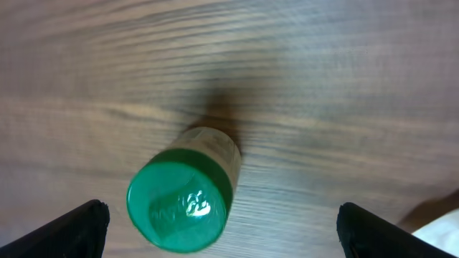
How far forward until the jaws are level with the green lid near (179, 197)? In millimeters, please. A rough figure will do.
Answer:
I'd say 32 millimeters.
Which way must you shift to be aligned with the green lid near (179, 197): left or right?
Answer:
Left!
